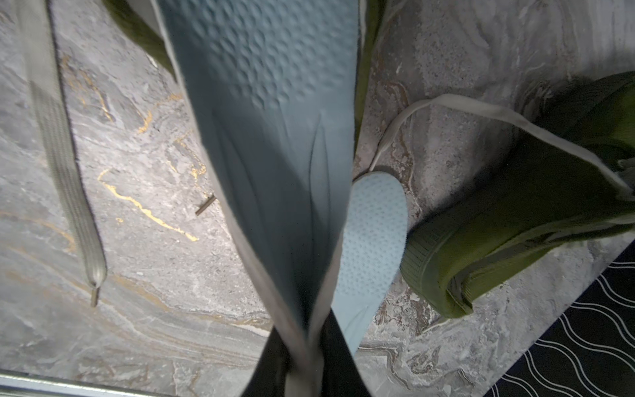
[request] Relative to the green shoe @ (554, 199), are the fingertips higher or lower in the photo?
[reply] Lower.
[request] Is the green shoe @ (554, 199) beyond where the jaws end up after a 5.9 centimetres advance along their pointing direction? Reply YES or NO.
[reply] YES.
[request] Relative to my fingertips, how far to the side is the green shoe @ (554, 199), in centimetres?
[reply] Right by 16.9 centimetres.
